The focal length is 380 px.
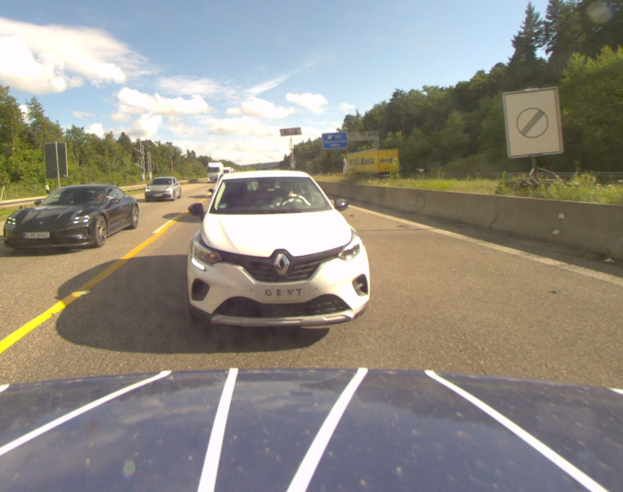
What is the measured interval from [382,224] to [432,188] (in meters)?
2.73

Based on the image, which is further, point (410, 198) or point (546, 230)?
point (410, 198)

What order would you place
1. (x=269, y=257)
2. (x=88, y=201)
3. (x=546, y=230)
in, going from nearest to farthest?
(x=269, y=257), (x=546, y=230), (x=88, y=201)

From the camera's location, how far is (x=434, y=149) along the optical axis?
59288 millimetres

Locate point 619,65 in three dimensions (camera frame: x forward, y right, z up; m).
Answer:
(31.51, 22.20, 13.63)

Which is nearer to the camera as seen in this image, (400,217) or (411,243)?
(411,243)

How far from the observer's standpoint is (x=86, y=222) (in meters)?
7.34

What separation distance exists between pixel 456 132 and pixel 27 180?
5223cm

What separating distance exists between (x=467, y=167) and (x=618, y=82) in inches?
788

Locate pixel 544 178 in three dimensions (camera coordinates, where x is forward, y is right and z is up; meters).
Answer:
(38.30, 20.05, 6.42)

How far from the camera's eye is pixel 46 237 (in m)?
6.72

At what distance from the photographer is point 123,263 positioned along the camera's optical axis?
701 cm

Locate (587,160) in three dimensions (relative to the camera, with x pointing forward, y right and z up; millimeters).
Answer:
(33905, 20792, 7037)

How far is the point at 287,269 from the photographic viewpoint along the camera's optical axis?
3.41 m

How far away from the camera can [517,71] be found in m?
84.2

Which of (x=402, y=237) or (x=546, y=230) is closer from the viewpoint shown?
(x=546, y=230)

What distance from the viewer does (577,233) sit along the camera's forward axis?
8136mm

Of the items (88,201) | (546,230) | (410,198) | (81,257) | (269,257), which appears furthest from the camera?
(410,198)

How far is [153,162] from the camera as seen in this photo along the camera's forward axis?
4790 cm

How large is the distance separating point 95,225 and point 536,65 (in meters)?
97.5

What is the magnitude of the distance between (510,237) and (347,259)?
7458 mm

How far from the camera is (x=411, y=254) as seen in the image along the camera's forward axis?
8.02 meters

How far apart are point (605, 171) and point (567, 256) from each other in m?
31.4
